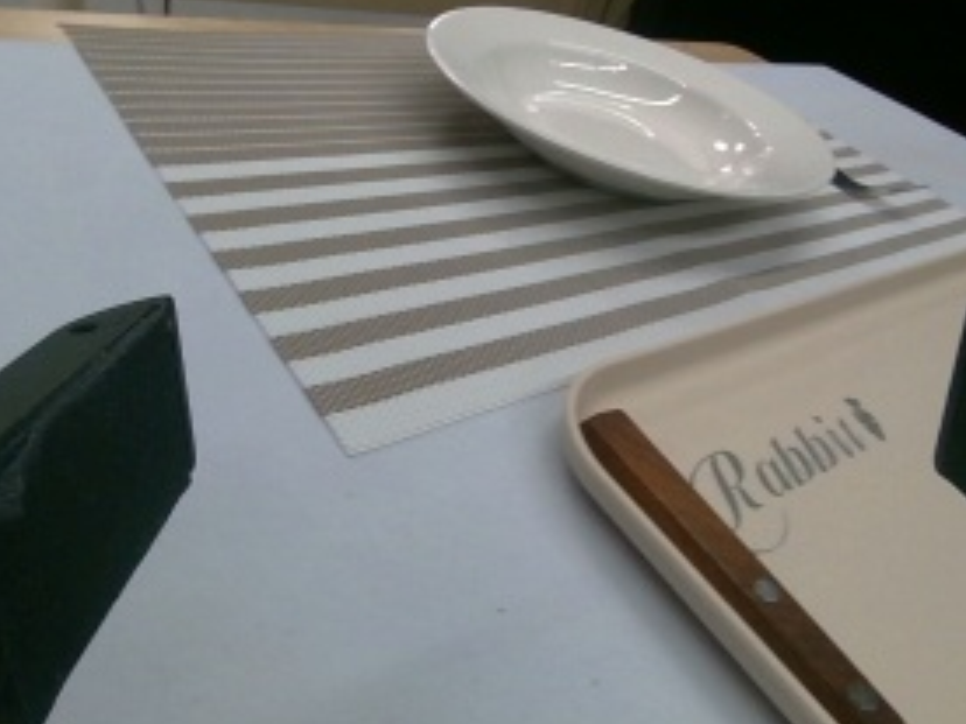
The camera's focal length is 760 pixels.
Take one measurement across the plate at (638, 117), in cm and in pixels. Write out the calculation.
Actual size ≈ 19.7 cm
Opposite edges: (429, 47), (827, 180)
Apparent size = √((827 - 429)² + (180 - 47)²) = 420 px
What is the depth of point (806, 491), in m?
0.23
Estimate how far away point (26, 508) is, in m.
0.06
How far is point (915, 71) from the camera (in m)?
1.22
